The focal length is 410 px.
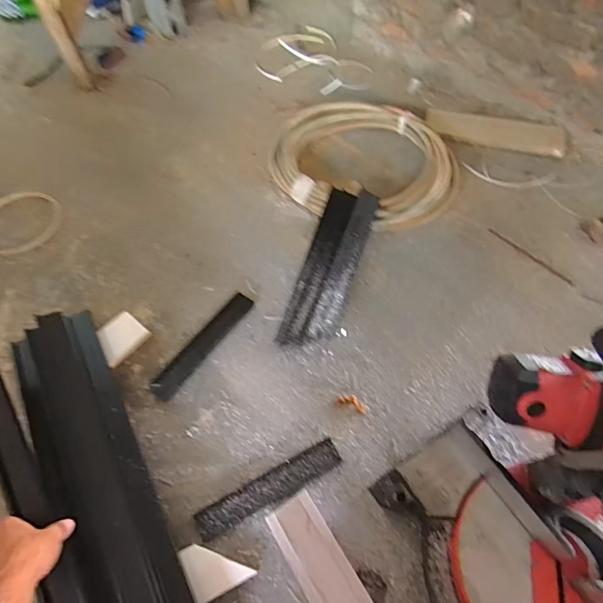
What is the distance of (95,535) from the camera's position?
0.57m

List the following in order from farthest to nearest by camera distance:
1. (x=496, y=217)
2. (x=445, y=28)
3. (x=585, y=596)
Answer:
(x=445, y=28), (x=496, y=217), (x=585, y=596)

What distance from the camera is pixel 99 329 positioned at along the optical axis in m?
0.80

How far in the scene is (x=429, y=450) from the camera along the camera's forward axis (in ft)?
2.04

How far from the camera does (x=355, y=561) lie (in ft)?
2.00

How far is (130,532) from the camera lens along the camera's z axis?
580 mm

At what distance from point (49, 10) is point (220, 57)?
0.47 m

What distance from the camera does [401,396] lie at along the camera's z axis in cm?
74.5

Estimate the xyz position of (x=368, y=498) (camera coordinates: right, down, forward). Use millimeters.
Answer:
(109, 319, 660)

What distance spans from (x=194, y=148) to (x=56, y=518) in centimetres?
89.0

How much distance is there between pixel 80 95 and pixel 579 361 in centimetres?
140.7

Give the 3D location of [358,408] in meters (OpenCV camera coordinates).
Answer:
(0.102, 0.192, 0.730)

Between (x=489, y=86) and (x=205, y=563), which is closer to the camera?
(x=205, y=563)

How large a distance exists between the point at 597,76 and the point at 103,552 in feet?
4.55

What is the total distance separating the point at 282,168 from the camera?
1025 mm

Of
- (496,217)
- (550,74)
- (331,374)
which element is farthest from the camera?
(550,74)

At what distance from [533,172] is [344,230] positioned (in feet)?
1.78

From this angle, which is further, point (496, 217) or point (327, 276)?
point (496, 217)

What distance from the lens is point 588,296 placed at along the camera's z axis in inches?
32.85

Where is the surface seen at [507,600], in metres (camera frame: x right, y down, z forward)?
(0.266, 0.386, 0.526)

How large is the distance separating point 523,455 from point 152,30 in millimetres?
1625

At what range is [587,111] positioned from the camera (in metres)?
1.03

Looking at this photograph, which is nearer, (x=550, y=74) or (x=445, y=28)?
(x=550, y=74)
